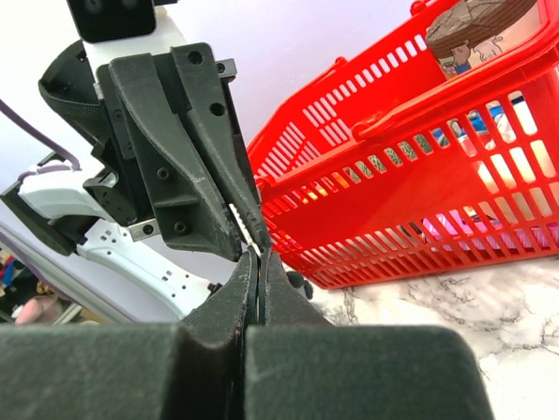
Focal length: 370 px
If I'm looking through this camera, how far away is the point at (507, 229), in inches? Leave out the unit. 14.5
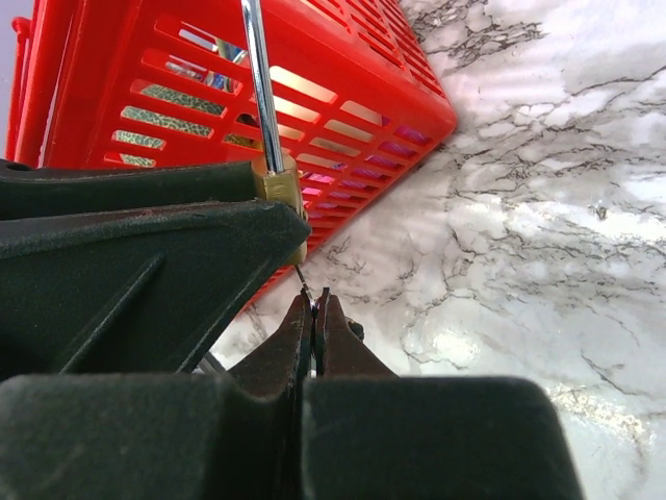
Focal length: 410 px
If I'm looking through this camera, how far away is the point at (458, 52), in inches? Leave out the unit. 11.7
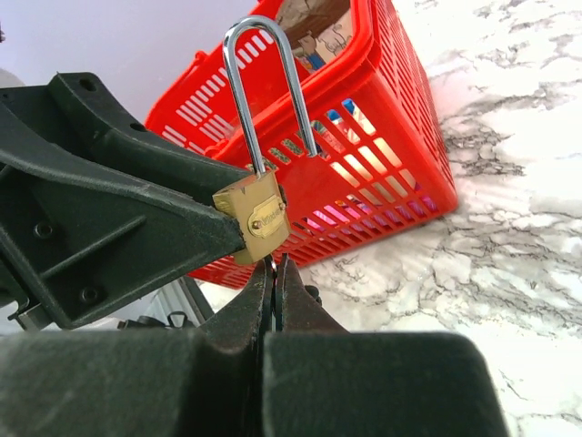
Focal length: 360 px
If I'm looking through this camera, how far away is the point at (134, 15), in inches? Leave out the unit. 25.2
